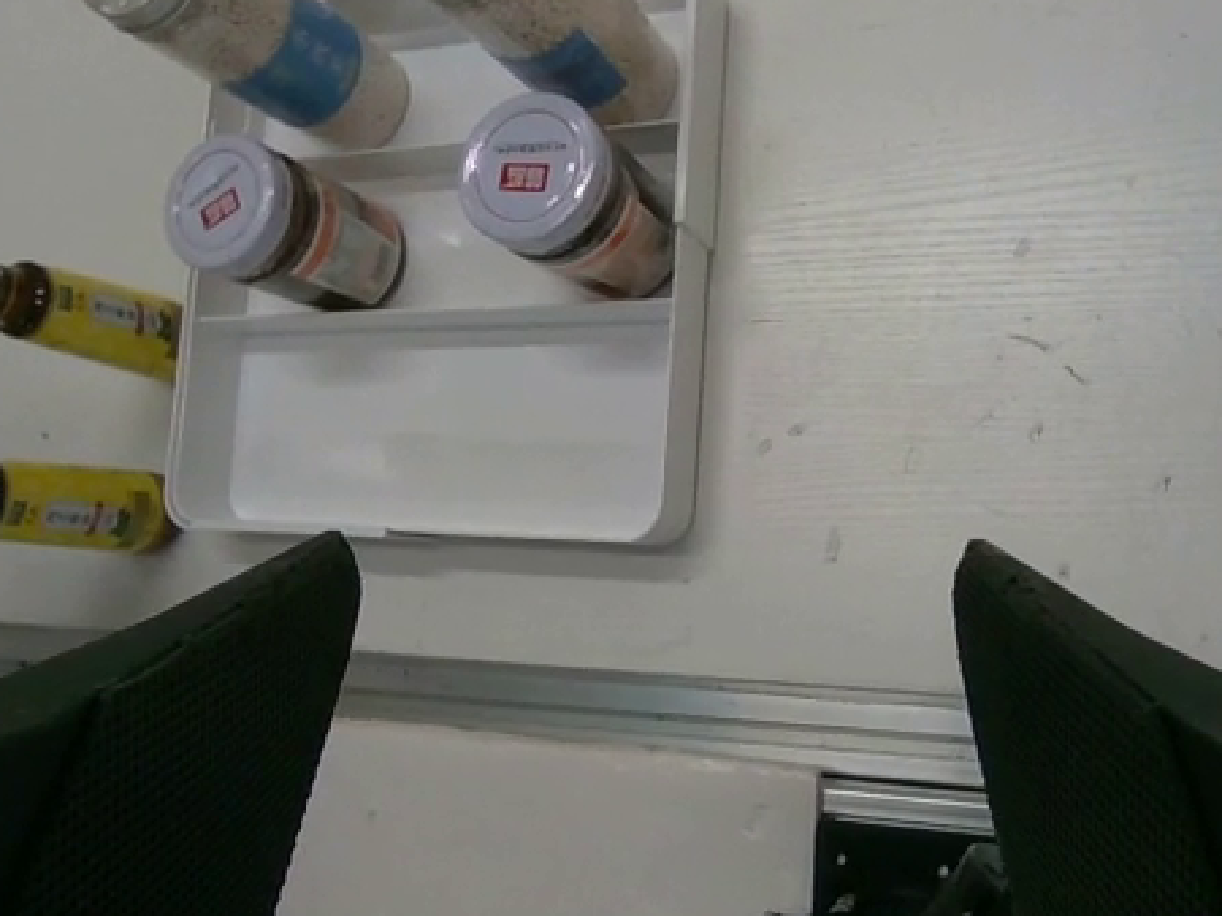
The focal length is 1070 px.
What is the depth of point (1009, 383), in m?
0.43
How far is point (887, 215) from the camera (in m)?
0.46
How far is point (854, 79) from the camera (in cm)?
46.8
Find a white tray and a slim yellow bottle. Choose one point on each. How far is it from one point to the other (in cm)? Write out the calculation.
White tray: pixel (499, 405), depth: about 50.6 cm
Slim yellow bottle: pixel (79, 315), depth: about 50.1 cm
Offset across the image: about 20.5 cm
Depth offset = 50.6 - 50.1 = 0.5 cm
Distance = sqrt(offset across the image^2 + depth offset^2) = sqrt(20.5^2 + 0.5^2) = 20.5 cm
